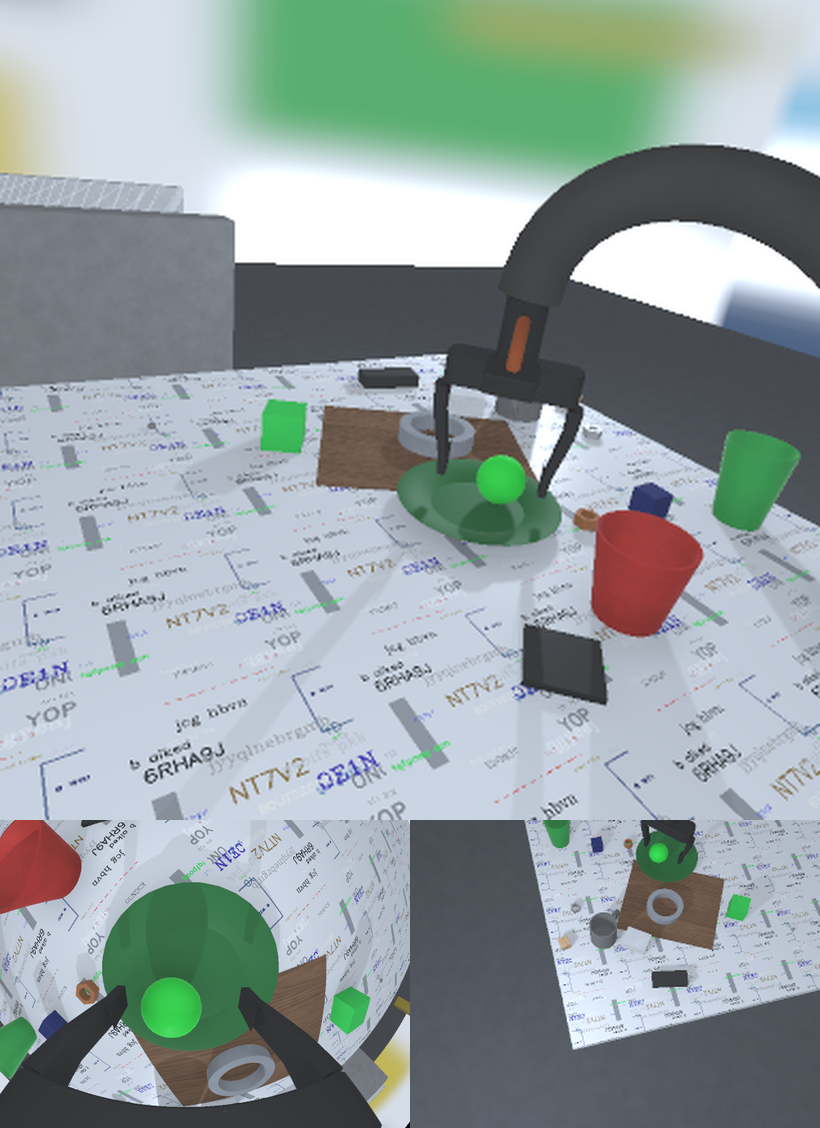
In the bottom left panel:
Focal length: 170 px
The block at pixel column 52, row 1024 lies roughly 7.5 inches from the fingertips.
The in-plane displacement between the gripper axis and the roll of tape at pixel column 236, row 1059 amounts to 2.7 inches to the right and 3.9 inches down.
Relative to the camera, the roll of tape at pixel column 236, row 1059 sits at a depth of 7.5 inches.
